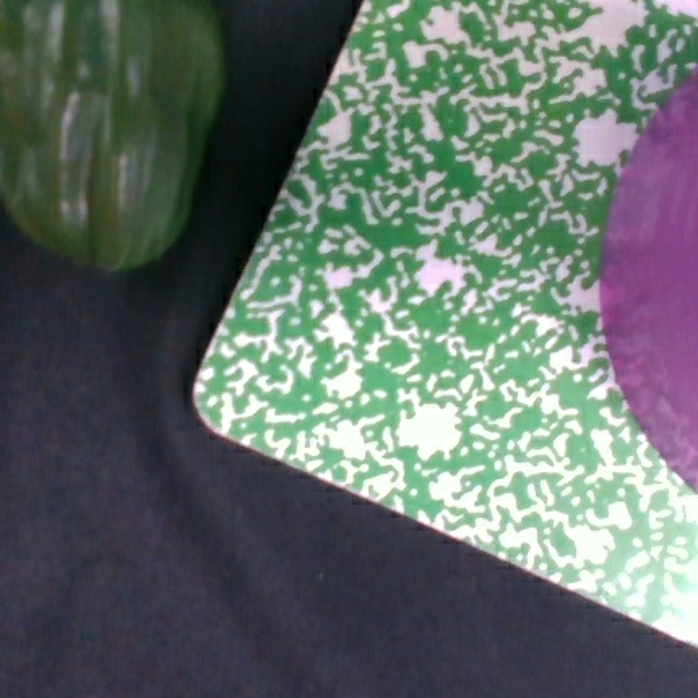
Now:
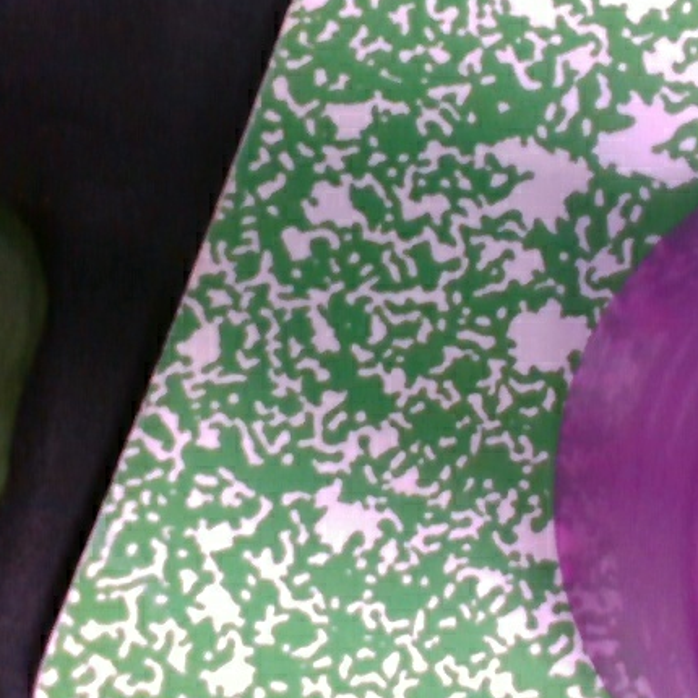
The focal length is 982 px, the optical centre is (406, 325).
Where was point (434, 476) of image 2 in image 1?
[509, 242]
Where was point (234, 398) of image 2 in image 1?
[359, 172]
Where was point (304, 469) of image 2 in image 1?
[409, 230]
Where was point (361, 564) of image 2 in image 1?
[448, 306]
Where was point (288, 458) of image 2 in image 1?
[397, 221]
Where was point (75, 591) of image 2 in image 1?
[231, 310]
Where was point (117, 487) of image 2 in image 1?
[267, 234]
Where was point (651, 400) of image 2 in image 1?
[686, 163]
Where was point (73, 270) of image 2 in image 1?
[236, 69]
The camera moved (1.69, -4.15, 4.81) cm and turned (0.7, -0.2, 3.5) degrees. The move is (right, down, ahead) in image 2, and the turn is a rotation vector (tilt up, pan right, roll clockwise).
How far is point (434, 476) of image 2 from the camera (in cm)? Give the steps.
Match in image 1: (509, 242)
Lens distortion: small
Without the rotation = (509, 242) rotated by (-0.7, 0.2, -3.5) degrees = (507, 248)
Parallax in y = 248 − 476 = -228 px
Pixels from centre = 248 − 325 = -77 px
Depth = (focal length × move down − pixels from centre × move ahead) / parallax = (982 × (-4.15) − (-77) × 4.81) / (-228) = (-4075.3 − (-370.37)) / (-228) = -3704.93 / (-228) = 16.2 cm
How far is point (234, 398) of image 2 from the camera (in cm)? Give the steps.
Match in image 1: (359, 172)
Lens distortion: small
Without the rotation = (359, 172) rotated by (-0.7, 0.2, -3.5) degrees = (354, 187)
Parallax in y = 187 − 398 = -211 px
Pixels from centre = 187 − 325 = -138 px
Depth = (focal length × move down − pixels from centre × move ahead) / parallax = (982 × (-4.15) − (-138) × 4.81) / (-211) = (-4075.3 − (-663.78)) / (-211) = -3411.52 / (-211) = 16.2 cm
